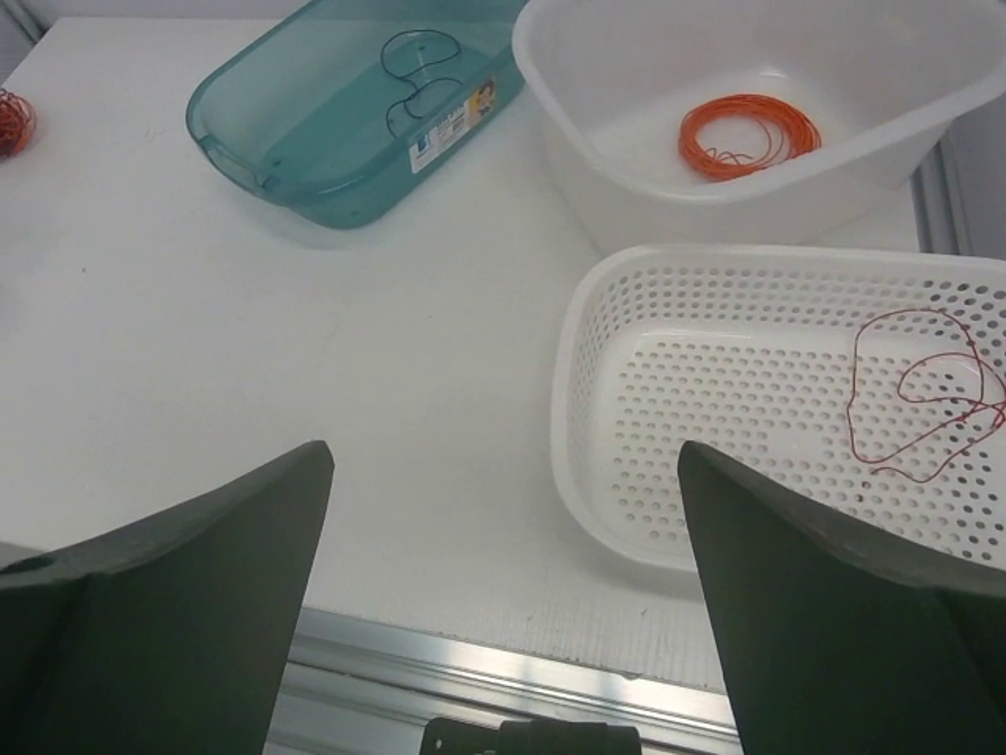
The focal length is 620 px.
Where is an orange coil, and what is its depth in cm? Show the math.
Pixel: (797, 137)
Edge pixels: (681, 154), (804, 113)
Apparent size = √((804 − 681)² + (154 − 113)²) = 130 px
Real size ≈ 13.5 cm
Distance = focal length × real size / apparent size = 620 × 13.5 / 130 = 64.4 cm
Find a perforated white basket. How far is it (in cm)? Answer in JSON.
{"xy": [717, 346], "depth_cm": 50.8}
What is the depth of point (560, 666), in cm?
41.5
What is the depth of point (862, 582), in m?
0.07
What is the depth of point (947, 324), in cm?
47.1
